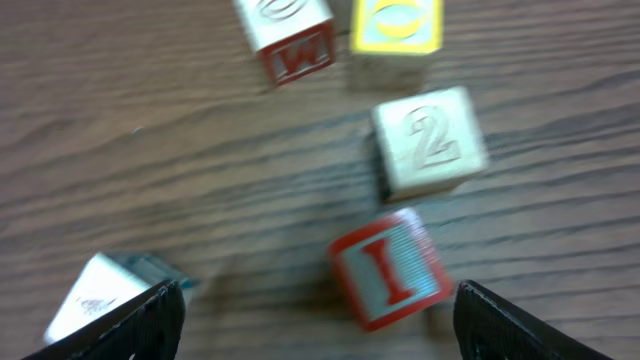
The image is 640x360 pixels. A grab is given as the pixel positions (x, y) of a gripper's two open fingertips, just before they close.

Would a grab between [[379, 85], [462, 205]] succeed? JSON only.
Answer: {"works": false, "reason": "blocked"}

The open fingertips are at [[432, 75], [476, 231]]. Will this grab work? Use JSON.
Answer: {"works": false, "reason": "blocked"}

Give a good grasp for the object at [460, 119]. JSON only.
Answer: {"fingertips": [[350, 170], [483, 141]]}

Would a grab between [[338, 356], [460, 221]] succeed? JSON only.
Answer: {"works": true}

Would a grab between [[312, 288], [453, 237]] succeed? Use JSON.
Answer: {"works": true}

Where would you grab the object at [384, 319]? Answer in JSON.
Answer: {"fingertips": [[319, 294], [445, 234]]}

